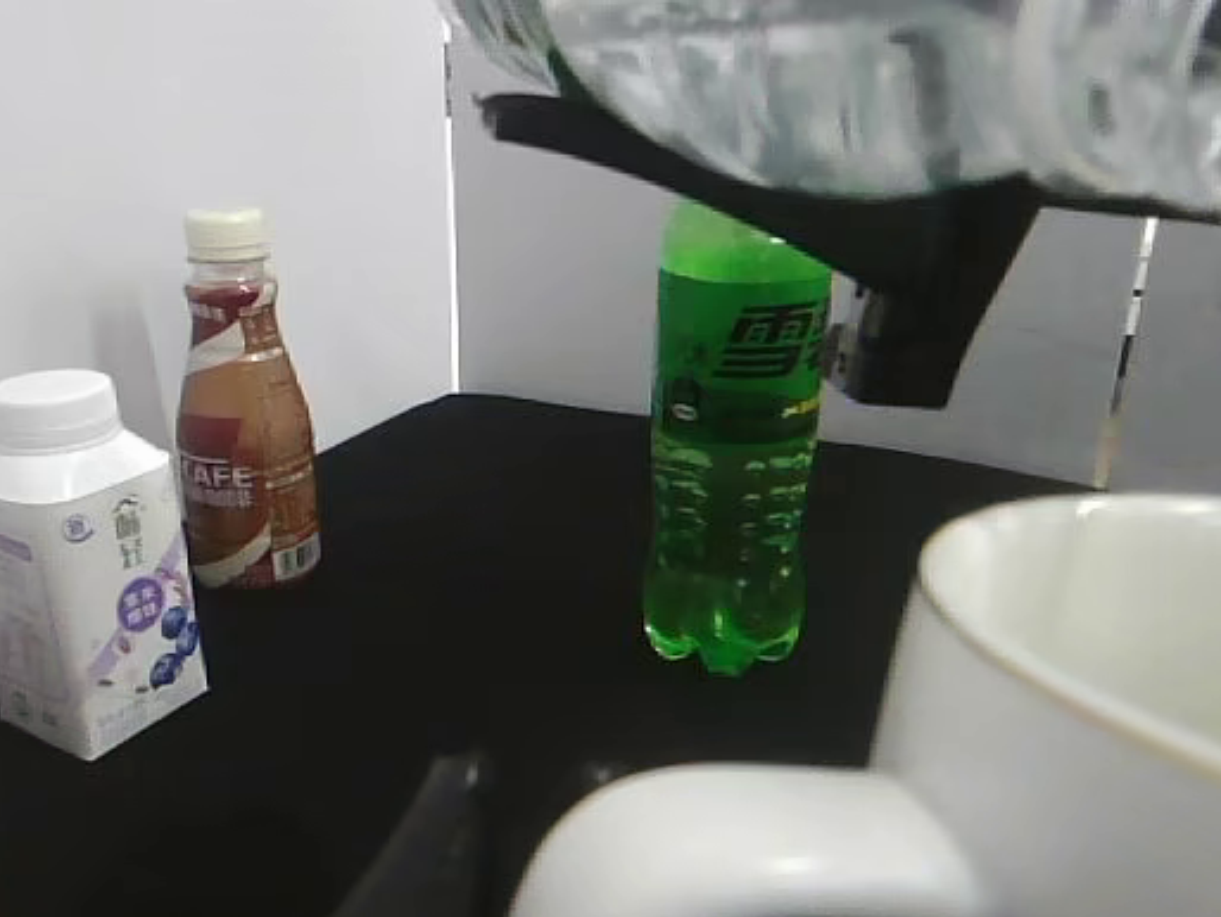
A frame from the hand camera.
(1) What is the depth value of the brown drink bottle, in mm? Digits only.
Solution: 491
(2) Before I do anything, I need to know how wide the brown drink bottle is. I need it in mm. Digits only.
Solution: 52
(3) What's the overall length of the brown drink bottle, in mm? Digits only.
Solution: 163
